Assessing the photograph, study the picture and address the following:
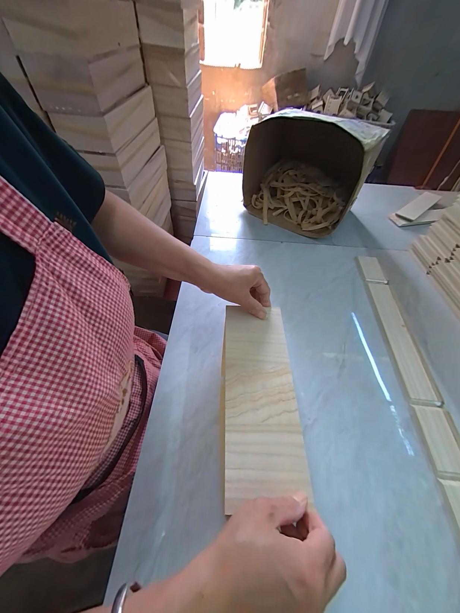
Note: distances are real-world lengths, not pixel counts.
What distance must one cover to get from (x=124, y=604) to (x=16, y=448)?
6.24 inches

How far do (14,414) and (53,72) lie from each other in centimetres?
49.7

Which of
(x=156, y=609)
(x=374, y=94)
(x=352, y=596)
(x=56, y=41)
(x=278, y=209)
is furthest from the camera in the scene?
(x=374, y=94)

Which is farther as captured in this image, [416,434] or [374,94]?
[374,94]

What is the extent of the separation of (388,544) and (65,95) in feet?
2.615

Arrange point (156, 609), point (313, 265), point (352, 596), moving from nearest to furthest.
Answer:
point (156, 609), point (352, 596), point (313, 265)

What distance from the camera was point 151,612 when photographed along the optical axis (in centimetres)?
16.4

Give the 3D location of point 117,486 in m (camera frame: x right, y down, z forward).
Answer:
(-0.156, 0.251, 0.311)

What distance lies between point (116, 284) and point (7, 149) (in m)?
0.120

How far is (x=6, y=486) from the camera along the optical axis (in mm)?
130

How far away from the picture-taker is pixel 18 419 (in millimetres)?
133

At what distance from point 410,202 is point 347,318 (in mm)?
588

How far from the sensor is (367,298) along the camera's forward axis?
524 millimetres

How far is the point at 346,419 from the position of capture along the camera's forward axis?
35.9 centimetres

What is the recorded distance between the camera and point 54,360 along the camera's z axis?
160mm

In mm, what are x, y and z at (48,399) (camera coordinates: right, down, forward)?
(-123, 63, 151)

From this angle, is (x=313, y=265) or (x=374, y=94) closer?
(x=313, y=265)

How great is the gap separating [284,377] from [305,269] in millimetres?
323

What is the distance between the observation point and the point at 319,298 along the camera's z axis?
1.690 feet

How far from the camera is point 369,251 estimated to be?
627mm

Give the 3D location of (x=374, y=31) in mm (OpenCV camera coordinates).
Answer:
(926, -1758, 1428)

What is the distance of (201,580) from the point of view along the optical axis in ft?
0.566
